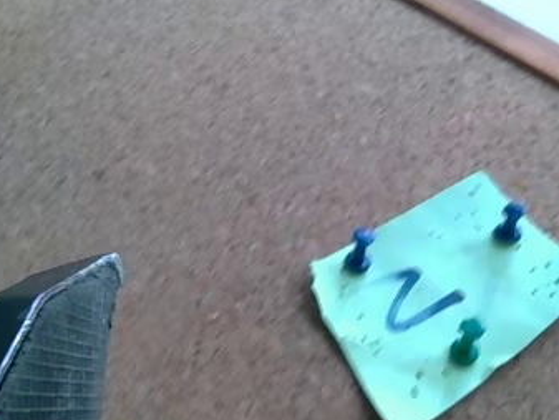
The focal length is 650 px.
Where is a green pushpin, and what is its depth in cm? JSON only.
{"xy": [463, 351], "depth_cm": 16.9}
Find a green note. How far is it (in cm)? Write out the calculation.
Pixel: (440, 273)
Opposite edges: (404, 213), (494, 371)
Apparent size = √((494 − 404)² + (371 − 213)²) = 182 px
True size ≈ 5.3 cm
Depth = focal length × true size ÷ apparent size = 650 × 5.3 ÷ 182 = 18.9 cm
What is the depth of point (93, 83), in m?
0.235
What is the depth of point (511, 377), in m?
0.169
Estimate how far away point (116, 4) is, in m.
0.261
